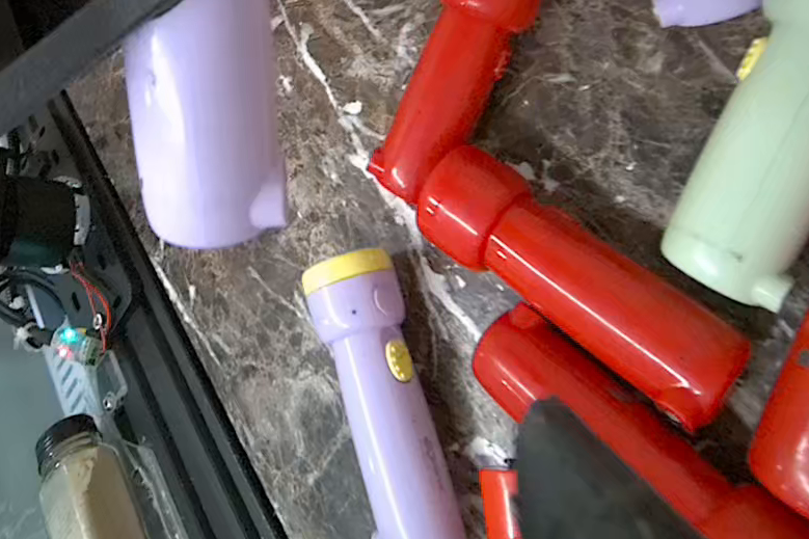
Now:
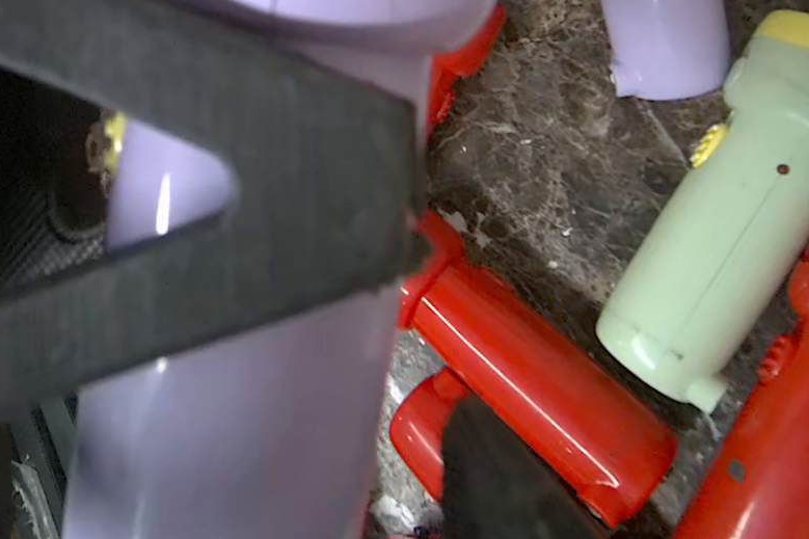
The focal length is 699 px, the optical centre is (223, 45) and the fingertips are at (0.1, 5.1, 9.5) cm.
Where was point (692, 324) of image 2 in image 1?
[748, 225]
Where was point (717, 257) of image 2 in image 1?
[765, 158]
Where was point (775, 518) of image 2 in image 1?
out of view
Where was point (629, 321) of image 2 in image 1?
[689, 232]
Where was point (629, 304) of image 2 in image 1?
[688, 216]
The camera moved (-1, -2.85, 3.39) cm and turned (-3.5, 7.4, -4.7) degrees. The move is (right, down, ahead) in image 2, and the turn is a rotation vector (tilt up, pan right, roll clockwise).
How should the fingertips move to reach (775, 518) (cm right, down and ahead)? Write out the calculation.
Same point in image 1: out of view, so can't triangulate
Depth ≈ 20.0 cm
Right of the camera ≈ 15.8 cm
Down from the camera ≈ 12.7 cm
Offset = (right, down, depth) - fingertips = (15.8, 12.7, 20.0) - (0.1, 5.1, 9.5) = (15.7, 7.6, 10.5) cm
Would the fingertips close on that exact spot? no
